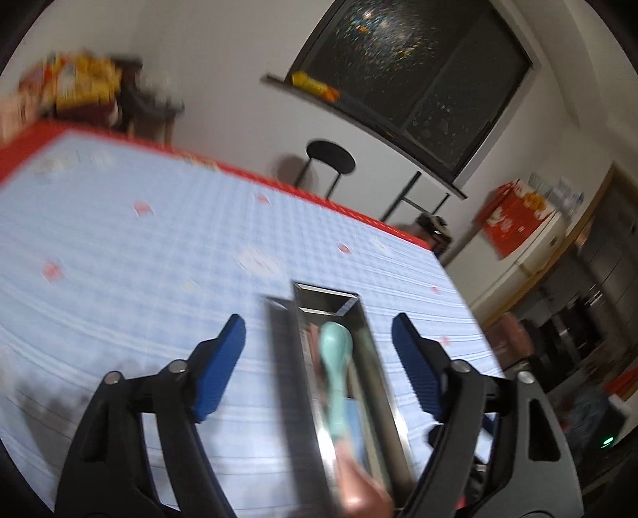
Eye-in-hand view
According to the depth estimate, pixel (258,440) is 163 millimetres from the camera.
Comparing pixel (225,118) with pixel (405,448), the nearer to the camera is pixel (405,448).
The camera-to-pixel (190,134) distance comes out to 977 millimetres.
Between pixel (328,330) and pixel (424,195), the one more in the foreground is pixel (328,330).
